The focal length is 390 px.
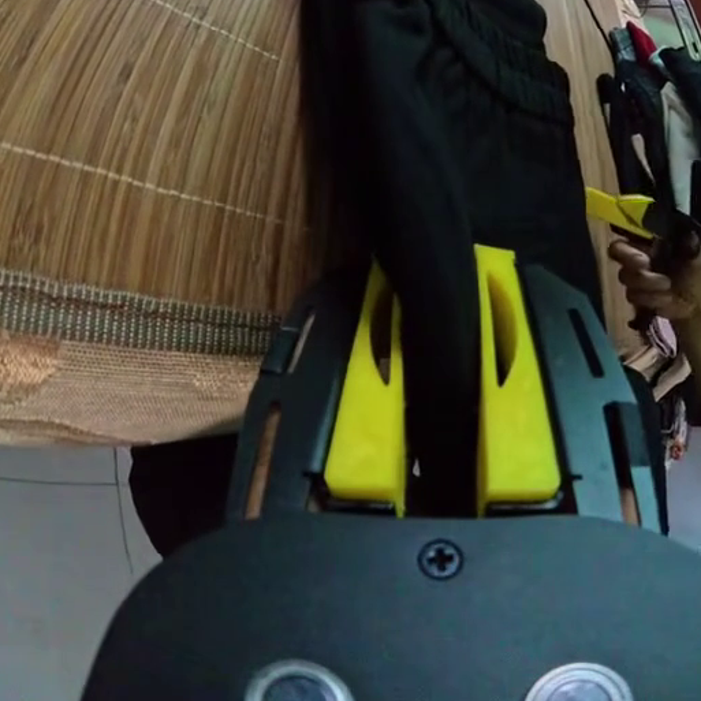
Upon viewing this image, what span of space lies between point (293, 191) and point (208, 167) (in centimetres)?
4.6

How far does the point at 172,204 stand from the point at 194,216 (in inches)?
0.44

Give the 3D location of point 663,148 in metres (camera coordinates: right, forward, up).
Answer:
(0.893, 0.751, 0.552)

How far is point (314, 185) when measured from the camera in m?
0.193

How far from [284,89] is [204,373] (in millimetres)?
149

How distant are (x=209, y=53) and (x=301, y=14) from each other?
7.1 centimetres

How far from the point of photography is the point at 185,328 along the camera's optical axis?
162 millimetres

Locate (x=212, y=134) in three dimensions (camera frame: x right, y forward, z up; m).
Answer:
(-0.069, 0.157, 0.094)

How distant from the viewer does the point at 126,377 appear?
0.495ft

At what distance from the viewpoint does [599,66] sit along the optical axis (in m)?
0.645

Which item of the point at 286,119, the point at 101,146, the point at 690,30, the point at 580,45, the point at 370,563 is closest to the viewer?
the point at 370,563

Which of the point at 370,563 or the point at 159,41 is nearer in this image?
the point at 370,563

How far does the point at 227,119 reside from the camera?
16.0cm

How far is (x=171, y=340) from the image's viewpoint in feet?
0.522

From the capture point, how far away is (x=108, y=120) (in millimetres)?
127

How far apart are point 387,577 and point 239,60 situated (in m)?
0.213

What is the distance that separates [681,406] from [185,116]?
1.947 m

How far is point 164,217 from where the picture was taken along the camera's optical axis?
150 millimetres

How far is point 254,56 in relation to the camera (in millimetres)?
161

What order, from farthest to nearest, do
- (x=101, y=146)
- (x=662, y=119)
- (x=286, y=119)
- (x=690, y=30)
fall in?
(x=690, y=30)
(x=662, y=119)
(x=286, y=119)
(x=101, y=146)

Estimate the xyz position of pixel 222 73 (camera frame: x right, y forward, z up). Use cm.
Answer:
(-7.0, 15.3, 12.8)

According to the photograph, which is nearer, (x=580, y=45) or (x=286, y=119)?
(x=286, y=119)

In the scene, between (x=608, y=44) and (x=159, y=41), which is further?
(x=608, y=44)
